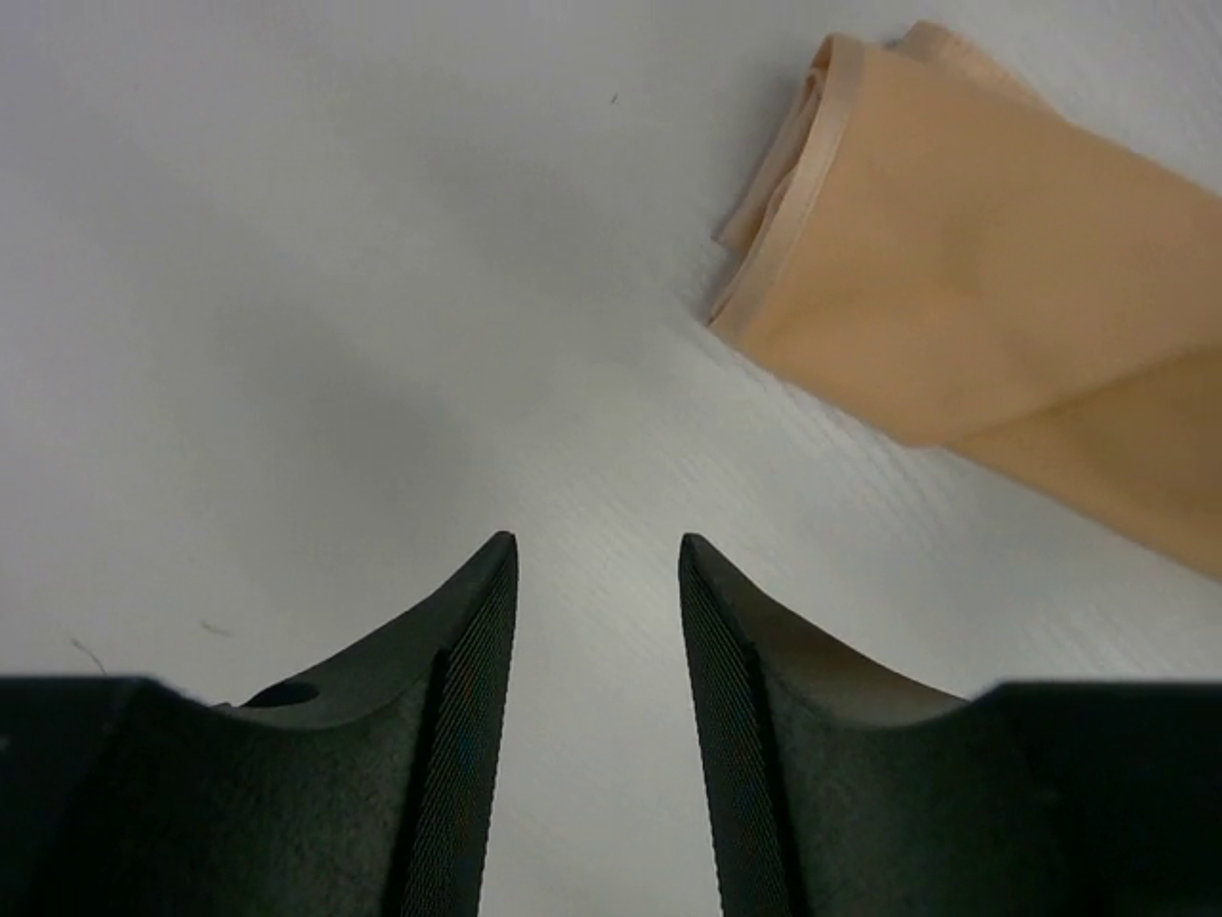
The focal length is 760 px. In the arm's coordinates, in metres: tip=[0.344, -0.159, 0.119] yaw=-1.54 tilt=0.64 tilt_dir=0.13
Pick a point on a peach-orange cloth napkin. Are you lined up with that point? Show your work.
Peach-orange cloth napkin: at (978, 276)
Going straight down, the gripper lands at: (621, 434)
Error right in the picture ≈ 0.103 m
Error up in the picture ≈ 0.053 m
Picture right, in the arm's axes = (cos(yaw), sin(yaw)) = (cos(-1.54), sin(-1.54)) = (0.031, -1.000)
Picture up, in the arm's axes = (-sin(yaw), cos(yaw)) = (1.000, 0.031)
Move = error right · picture right + error up · picture up = 0.103 · (0.031, -1.000) + 0.053 · (1.000, 0.031) = (0.056, -0.101) m
Goal = tip + move = (0.344, -0.159) + (0.056, -0.101) = (0.400, -0.260) m
Length of the move = √(0.056² + (-0.101)²) = 0.115 m
Lined up (within 0.02 m)? 0.115 ≥ 0.02, so no
